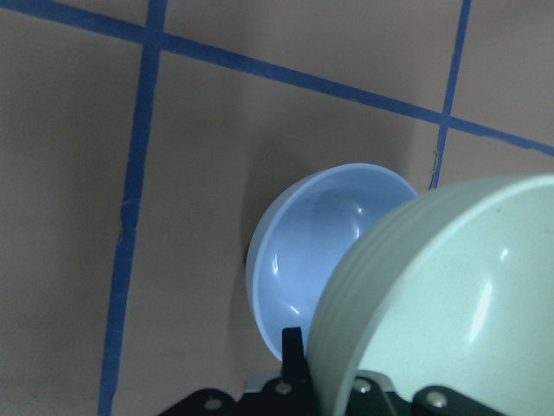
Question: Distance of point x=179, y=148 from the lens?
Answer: I'd say 24.3 cm.

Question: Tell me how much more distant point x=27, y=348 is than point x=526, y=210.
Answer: Point x=27, y=348 is farther by 7.9 cm.

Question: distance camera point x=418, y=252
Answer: I'd estimate 10.3 cm.

